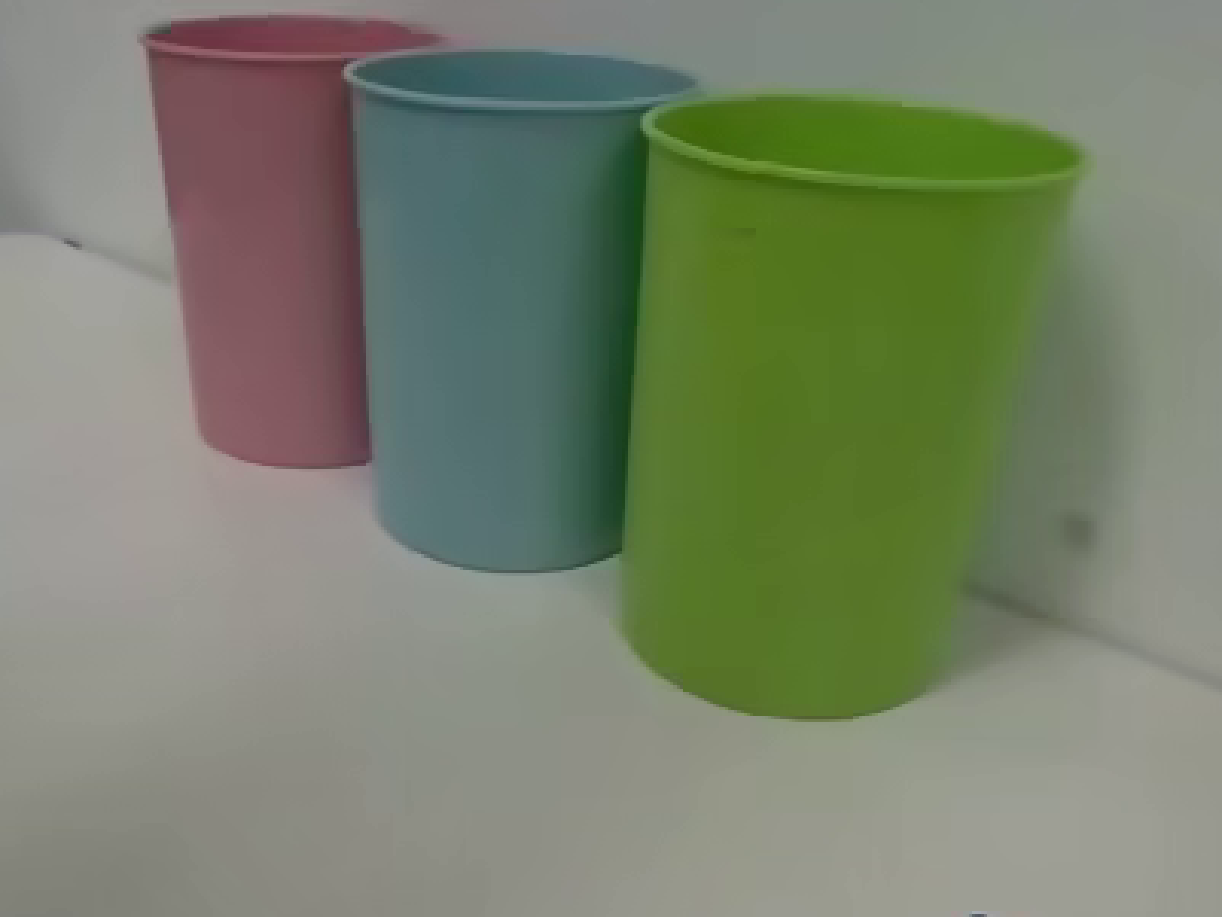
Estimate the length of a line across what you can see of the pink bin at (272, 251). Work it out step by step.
Actual size ≈ 27.0 cm
Edge pixels: (294, 16), (294, 467)
Apparent size = 467 − 16 = 451 px
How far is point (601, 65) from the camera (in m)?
0.604
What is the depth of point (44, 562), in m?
0.595
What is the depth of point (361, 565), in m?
0.602
